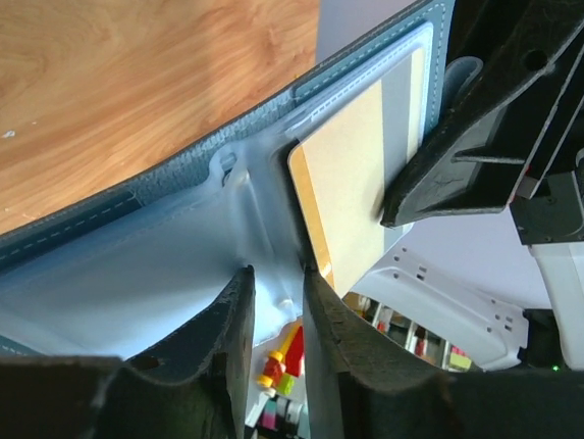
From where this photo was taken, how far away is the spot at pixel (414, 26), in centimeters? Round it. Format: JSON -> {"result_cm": 12}
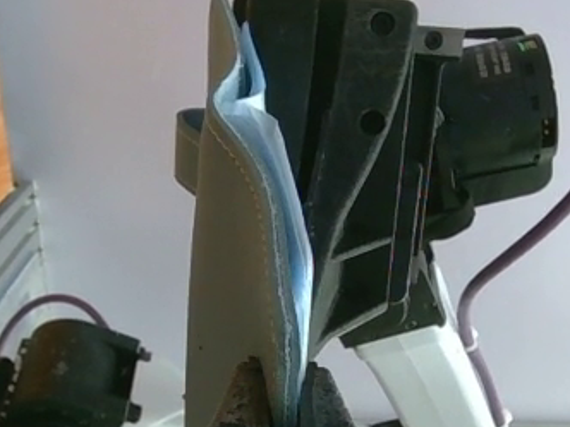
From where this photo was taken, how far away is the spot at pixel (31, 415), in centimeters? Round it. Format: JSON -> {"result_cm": 44}
